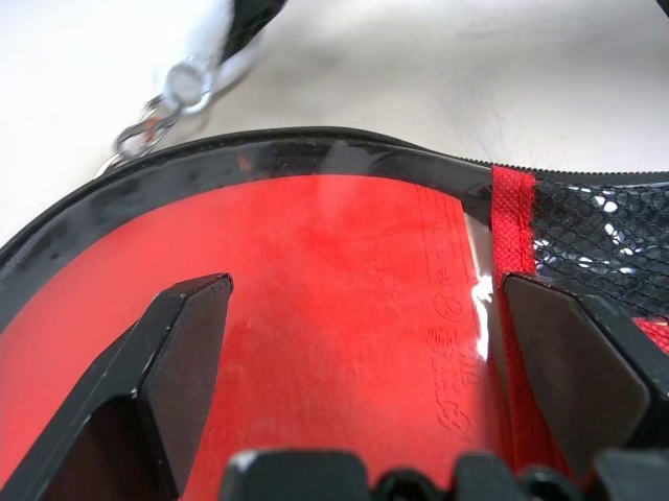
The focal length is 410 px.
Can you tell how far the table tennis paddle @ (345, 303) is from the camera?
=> 4.3 inches
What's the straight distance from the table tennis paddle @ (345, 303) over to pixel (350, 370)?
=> 0.7 inches
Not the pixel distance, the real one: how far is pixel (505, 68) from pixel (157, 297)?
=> 6.9 inches
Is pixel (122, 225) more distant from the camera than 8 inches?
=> no
